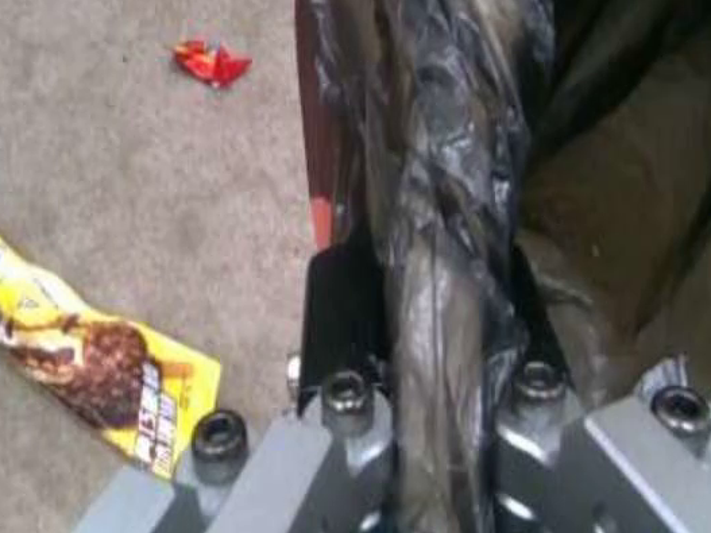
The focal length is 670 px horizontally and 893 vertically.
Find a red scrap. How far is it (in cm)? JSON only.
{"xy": [212, 62], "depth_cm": 63.6}
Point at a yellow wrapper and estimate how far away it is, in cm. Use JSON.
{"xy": [73, 350], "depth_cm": 43.9}
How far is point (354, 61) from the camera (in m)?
0.14
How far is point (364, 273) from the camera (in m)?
0.13
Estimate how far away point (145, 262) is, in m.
0.51
